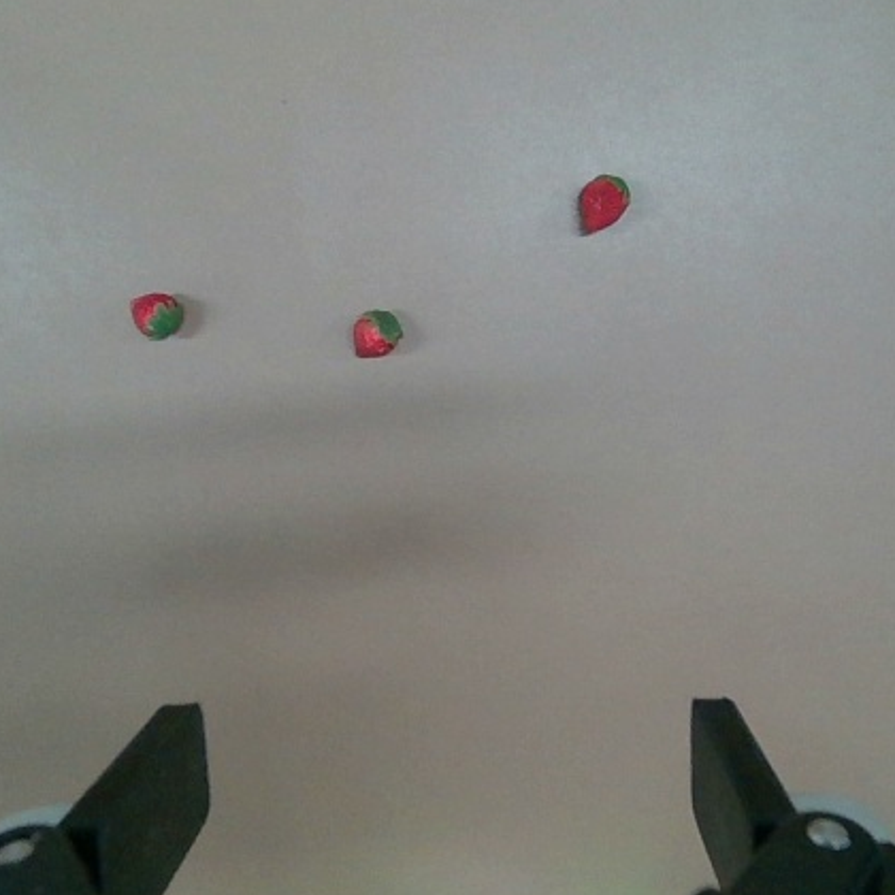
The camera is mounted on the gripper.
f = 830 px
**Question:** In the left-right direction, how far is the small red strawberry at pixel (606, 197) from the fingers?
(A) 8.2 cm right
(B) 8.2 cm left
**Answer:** A

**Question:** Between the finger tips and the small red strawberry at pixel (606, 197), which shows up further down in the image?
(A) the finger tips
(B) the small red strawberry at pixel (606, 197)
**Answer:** A

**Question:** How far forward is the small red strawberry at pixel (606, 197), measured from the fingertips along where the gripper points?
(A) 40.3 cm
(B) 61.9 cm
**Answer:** A

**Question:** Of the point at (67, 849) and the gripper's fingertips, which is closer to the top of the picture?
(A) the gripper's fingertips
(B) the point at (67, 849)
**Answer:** A

